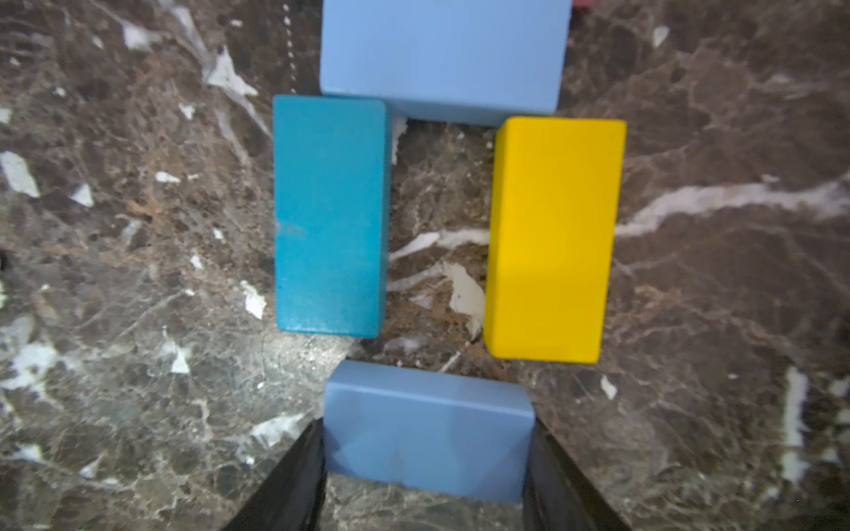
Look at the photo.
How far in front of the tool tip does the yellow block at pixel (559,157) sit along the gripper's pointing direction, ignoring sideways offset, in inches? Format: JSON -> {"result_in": 0.7}
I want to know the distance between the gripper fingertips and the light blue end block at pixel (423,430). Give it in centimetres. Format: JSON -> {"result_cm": 1.2}
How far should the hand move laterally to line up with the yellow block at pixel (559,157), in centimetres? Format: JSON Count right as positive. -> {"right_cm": 3.5}
